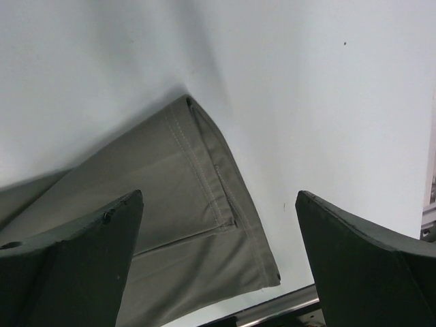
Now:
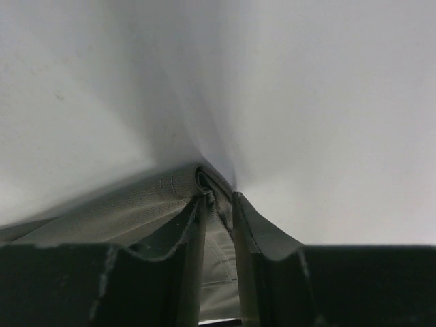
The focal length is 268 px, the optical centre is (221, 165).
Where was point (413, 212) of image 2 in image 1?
[347, 153]
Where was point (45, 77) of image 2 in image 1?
[119, 27]
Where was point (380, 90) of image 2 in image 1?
[301, 46]
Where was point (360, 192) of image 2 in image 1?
[306, 130]
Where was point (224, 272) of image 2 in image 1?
[213, 218]
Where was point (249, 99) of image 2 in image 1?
[231, 48]
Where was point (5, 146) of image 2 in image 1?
[78, 77]
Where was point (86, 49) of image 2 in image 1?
[145, 11]
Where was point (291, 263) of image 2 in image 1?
on the gripper
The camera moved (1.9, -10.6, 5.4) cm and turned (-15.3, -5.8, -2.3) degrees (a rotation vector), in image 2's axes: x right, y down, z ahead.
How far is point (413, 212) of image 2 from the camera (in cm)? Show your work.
Same point in image 1: (347, 153)
Lens distortion: small
With the camera's turn undone = (347, 153) rotated by (15.3, 5.8, 2.3) degrees = (391, 82)
Parallax in y = 82 − 212 = -130 px
Pixels from centre = 82 − 165 = -83 px
Depth = (focal length × move down − pixels from centre × move ahead) ÷ parallax = (268 × (-10.6) − (-83) × 5.4) ÷ (-130) = (-2840.8 − (-448.2)) ÷ (-130) = -2392.6 ÷ (-130) = 18.4 cm
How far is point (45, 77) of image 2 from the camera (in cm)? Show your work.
Same point in image 1: (119, 27)
Lens distortion: small
With the camera's turn undone = (119, 27) rotated by (15.3, 5.8, 2.3) degrees = (140, -78)
Parallax in y = -78 − 77 = -155 px
Pixels from centre = -78 − 165 = -243 px
Depth = (focal length × move down − pixels from centre × move ahead) ÷ parallax = (268 × (-10.6) − (-243) × 5.4) ÷ (-155) = (-2840.8 − (-1312.2)) ÷ (-155) = -1528.6 ÷ (-155) = 9.9 cm
